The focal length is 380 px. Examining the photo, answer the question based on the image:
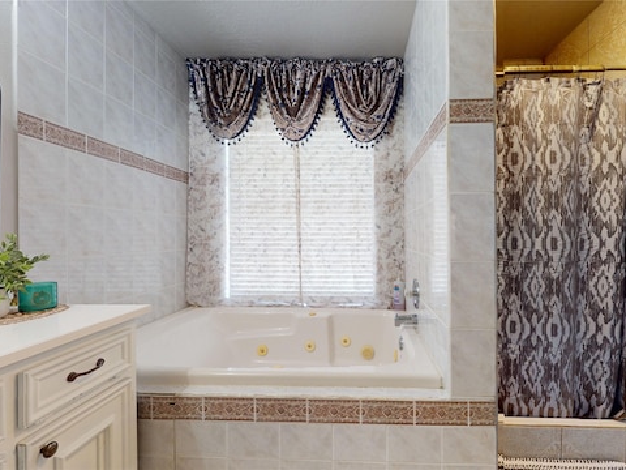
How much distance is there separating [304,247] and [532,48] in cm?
206

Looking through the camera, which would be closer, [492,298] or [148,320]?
[492,298]

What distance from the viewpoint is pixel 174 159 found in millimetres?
2544

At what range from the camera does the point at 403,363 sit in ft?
5.18

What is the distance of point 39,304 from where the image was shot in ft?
4.13

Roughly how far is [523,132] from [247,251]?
6.11 ft

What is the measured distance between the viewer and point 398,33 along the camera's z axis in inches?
87.3

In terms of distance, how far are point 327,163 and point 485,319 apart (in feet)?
5.35

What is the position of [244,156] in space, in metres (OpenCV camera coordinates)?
(-0.46, -0.55, 2.69)

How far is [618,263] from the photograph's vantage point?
151 cm

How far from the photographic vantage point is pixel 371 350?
7.82 ft

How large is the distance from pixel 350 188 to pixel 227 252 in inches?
37.9

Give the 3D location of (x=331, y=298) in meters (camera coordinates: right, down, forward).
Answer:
(0.14, 0.44, 2.62)

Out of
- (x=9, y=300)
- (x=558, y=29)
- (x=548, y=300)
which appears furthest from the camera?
(x=558, y=29)

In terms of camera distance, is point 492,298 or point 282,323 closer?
point 492,298

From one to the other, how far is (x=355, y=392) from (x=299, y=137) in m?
1.74

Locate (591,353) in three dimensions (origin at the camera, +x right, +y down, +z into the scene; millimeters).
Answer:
(1233, 523, 1550)

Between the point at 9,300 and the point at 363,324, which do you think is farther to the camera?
the point at 363,324

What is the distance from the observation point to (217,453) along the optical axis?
4.75 ft

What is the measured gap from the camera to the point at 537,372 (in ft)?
5.23

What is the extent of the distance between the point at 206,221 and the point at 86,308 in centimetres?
144

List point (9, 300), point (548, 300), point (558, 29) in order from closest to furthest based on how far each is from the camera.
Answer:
point (9, 300), point (548, 300), point (558, 29)

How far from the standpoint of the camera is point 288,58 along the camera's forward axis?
8.48 ft
